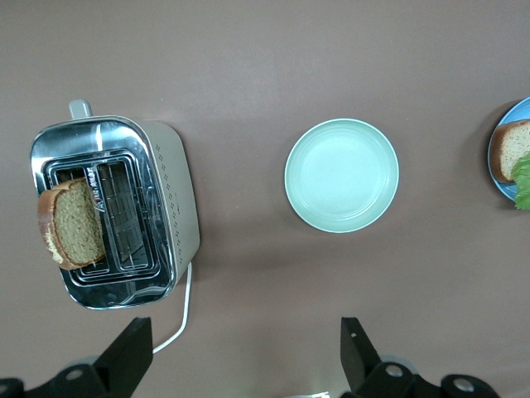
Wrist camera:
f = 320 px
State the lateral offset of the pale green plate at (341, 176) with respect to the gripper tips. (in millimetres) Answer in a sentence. The horizontal offset in the image from the tool tip to the pale green plate at (341, 176) is 141 millimetres to the right.
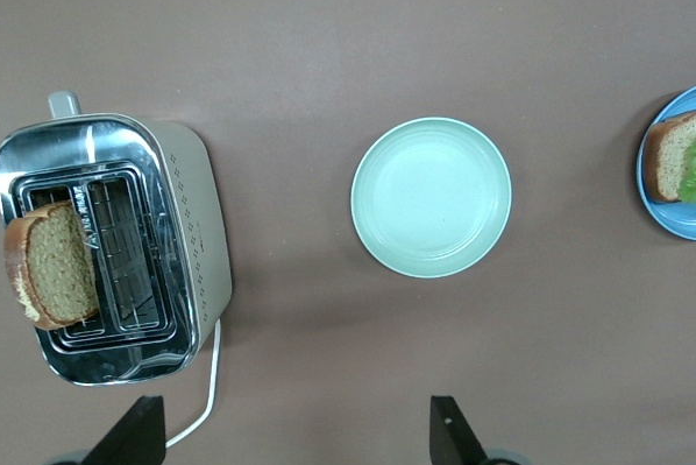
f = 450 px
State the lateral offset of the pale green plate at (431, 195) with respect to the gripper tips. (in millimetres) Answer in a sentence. The horizontal offset in the image from the tool tip to the pale green plate at (431, 195) is 141 millimetres to the right.
